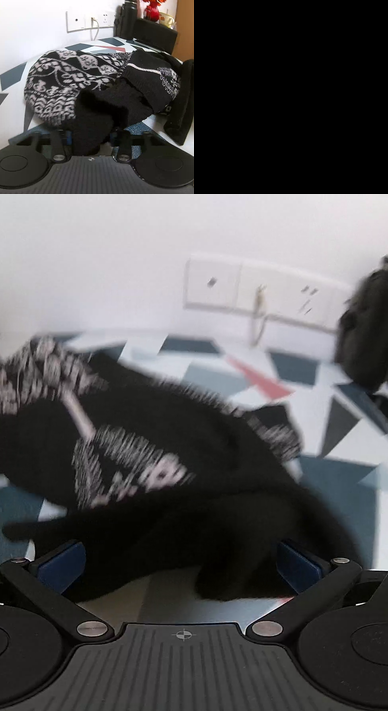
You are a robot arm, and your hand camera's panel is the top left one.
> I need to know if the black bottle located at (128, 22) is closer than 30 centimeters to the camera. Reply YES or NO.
NO
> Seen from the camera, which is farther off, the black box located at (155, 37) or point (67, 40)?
the black box located at (155, 37)
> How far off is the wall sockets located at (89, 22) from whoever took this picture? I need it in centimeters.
around 40.7 centimeters
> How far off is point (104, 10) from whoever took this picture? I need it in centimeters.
around 41.2 centimeters
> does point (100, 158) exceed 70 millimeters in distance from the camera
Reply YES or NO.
NO
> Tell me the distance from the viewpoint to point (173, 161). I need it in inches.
around 1.9 inches
